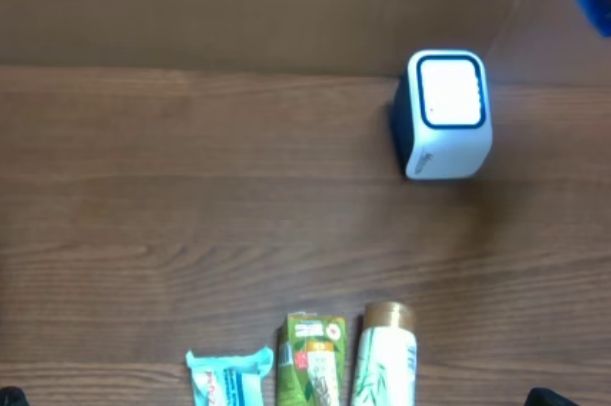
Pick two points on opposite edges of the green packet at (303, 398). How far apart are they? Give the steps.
Real size ≈ 5.3 cm
Edge pixels: (277, 399), (339, 398)
Size in the image = sqrt((339 - 277)^2 + (399 - 398)^2) = 62 px
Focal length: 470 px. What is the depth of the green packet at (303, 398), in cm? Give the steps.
Distance = focal length * real size / size in the image = 470 * 5.3 / 62 = 40.2 cm
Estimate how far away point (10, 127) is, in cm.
53.0
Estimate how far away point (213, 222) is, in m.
0.494
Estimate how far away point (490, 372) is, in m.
0.443
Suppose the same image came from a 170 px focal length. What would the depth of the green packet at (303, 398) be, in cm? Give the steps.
Distance = focal length * real size / size in the image = 170 * 5.3 / 62 = 14.5 cm
